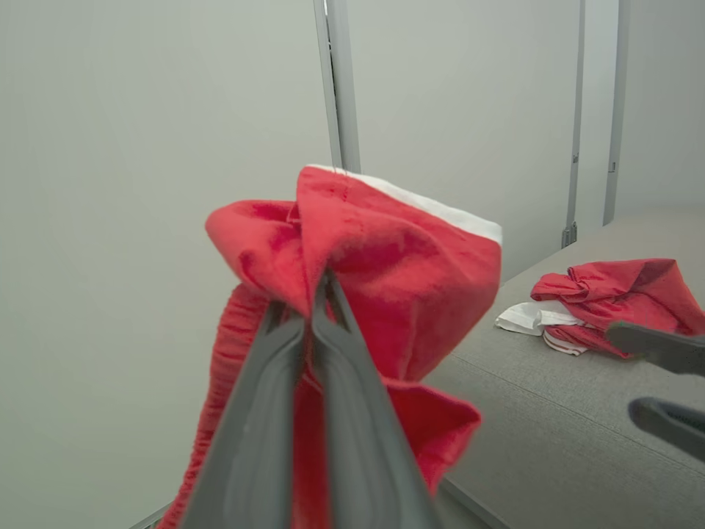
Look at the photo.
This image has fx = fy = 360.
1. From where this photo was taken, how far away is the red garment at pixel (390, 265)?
around 4.6 inches
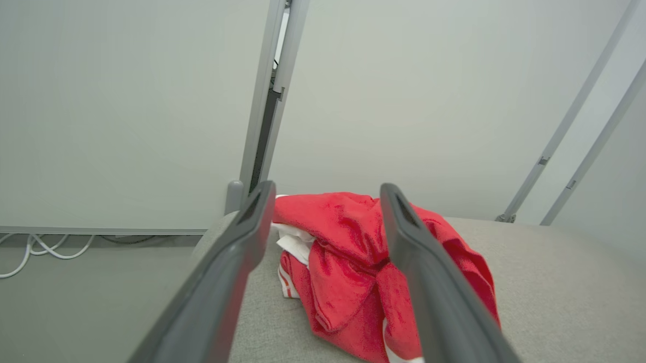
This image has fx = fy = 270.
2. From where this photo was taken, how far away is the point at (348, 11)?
around 22.6 inches
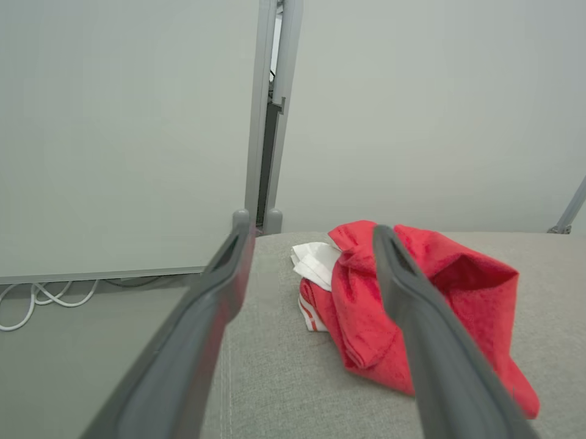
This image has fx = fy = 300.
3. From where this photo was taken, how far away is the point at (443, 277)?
around 9.1 inches
